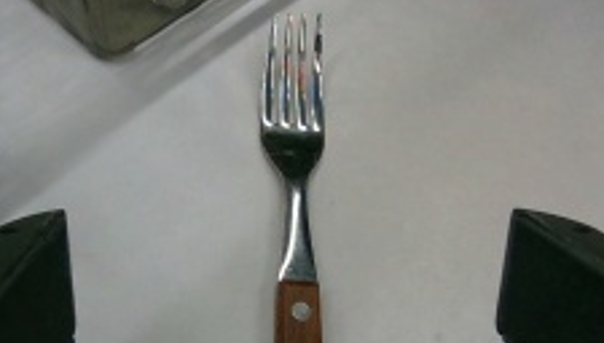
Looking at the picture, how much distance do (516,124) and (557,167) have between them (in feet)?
0.074

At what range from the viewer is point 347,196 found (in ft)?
0.689

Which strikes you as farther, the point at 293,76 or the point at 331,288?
the point at 293,76

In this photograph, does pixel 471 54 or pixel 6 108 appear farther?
pixel 471 54

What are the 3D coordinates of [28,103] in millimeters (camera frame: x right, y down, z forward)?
(-102, -26, 209)

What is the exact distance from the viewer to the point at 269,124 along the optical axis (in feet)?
0.722

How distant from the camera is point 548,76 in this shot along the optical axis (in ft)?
0.845

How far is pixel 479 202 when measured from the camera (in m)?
0.218

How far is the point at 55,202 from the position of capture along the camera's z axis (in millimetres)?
190

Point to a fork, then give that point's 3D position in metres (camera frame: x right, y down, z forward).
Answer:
[293,269], at (-0.003, 0.031, 0.186)

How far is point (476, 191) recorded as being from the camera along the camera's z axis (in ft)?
0.721

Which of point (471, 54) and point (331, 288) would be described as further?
point (471, 54)

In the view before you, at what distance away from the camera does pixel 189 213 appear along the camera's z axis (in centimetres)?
19.6

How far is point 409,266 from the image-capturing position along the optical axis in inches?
7.85

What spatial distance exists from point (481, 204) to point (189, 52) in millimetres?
126

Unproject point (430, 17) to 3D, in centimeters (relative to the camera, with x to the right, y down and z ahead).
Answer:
(5.5, -6.7, 26.6)

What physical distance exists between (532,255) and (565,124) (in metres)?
0.170

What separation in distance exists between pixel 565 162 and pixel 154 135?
6.15 inches

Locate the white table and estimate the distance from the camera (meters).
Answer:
(546, 52), 0.265 meters
